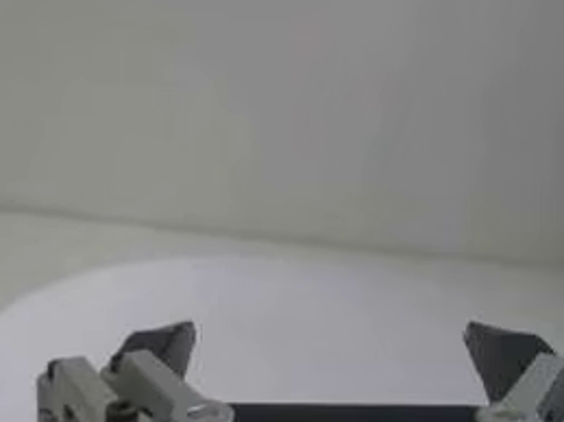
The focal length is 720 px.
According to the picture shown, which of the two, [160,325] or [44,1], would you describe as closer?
[160,325]

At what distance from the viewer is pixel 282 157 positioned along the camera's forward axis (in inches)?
27.29

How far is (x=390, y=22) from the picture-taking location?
662 millimetres

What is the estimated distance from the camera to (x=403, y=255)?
0.709 metres

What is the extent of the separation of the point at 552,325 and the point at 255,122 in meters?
0.317

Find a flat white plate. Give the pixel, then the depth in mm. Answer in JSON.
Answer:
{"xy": [314, 309], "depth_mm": 480}

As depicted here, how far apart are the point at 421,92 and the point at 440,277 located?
0.174 m

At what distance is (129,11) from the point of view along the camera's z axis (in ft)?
2.165

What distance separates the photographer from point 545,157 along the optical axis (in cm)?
69.6

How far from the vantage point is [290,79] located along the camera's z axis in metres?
0.674

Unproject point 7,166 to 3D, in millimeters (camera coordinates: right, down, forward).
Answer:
(-262, -43, 695)

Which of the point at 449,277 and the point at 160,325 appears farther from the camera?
the point at 449,277

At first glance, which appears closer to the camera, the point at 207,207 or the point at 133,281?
the point at 133,281

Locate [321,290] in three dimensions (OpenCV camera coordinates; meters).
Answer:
(0.027, 0.054, 0.501)

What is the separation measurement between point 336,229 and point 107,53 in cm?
27.5

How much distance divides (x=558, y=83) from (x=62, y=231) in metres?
0.483

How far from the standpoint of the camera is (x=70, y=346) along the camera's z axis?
1.186ft

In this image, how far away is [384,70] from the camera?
2.209 feet
